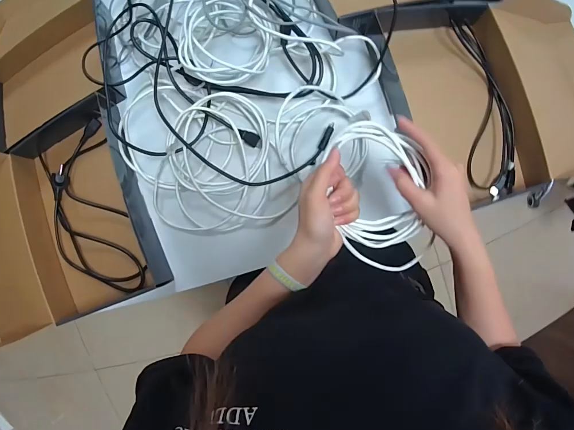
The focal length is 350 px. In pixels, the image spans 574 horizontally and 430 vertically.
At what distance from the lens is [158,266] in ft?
1.844

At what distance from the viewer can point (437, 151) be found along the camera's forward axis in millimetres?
325

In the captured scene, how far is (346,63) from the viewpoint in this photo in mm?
552

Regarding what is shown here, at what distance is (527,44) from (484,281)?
469mm

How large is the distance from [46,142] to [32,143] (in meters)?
0.033

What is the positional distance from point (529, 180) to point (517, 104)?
0.464 feet

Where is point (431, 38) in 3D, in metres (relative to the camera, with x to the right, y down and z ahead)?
(0.268, -0.328, 0.554)

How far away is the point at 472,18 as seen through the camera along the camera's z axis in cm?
53.2

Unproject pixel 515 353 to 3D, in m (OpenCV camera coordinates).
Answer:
(0.250, 0.157, 0.306)

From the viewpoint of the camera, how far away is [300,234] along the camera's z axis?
1.201ft

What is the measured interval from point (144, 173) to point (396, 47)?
0.499m

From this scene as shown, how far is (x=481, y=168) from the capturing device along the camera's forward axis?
534mm

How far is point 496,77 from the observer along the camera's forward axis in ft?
1.732

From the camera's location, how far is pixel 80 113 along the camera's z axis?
537 mm

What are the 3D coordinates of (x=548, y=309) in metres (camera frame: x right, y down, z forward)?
(1.163, 0.443, 1.212)

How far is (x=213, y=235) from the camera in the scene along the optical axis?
1.851ft
